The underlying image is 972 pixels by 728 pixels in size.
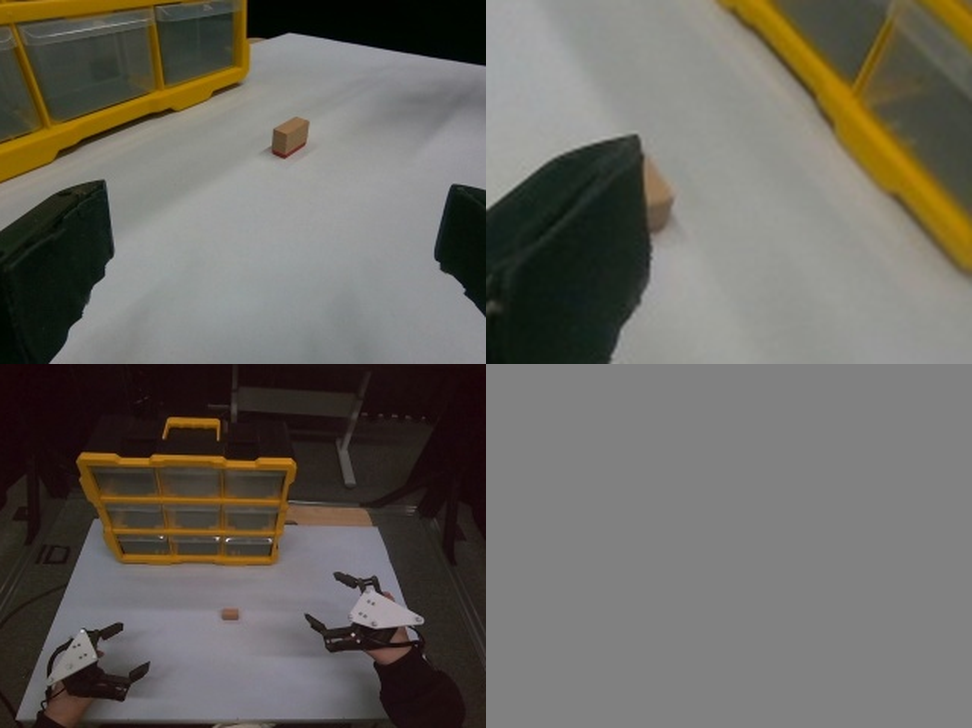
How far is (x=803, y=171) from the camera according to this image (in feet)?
1.24

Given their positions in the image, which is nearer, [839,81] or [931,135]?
[931,135]

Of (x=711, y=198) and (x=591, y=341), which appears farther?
(x=711, y=198)

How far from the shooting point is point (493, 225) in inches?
2.99

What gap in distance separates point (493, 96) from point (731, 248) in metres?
0.15

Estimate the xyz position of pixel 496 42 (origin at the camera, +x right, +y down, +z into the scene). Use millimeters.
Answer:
(-127, -79, 389)

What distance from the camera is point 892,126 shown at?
0.38 meters

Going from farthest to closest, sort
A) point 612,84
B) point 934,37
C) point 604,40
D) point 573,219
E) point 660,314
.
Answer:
point 604,40 → point 612,84 → point 934,37 → point 660,314 → point 573,219

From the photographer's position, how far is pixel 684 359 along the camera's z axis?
11.06 inches

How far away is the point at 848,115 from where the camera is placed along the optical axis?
39.3 cm

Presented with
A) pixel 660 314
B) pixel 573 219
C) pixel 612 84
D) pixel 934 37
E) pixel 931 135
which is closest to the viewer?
pixel 573 219

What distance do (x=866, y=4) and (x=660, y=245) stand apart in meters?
0.18

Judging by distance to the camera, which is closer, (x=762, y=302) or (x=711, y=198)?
(x=762, y=302)

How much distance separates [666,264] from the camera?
0.31 metres

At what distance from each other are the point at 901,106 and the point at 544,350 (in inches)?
12.73

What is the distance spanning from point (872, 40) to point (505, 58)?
206 mm

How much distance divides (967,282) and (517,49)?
285mm

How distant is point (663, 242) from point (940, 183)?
0.510ft

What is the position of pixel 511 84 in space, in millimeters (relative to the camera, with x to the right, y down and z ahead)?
(-112, -52, 370)

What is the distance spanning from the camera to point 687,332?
0.29 m

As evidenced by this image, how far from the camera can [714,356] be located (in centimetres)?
28.5

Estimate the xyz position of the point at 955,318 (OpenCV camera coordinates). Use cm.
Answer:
(11.8, 7.1, 32.8)

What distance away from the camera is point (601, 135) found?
35.9 cm
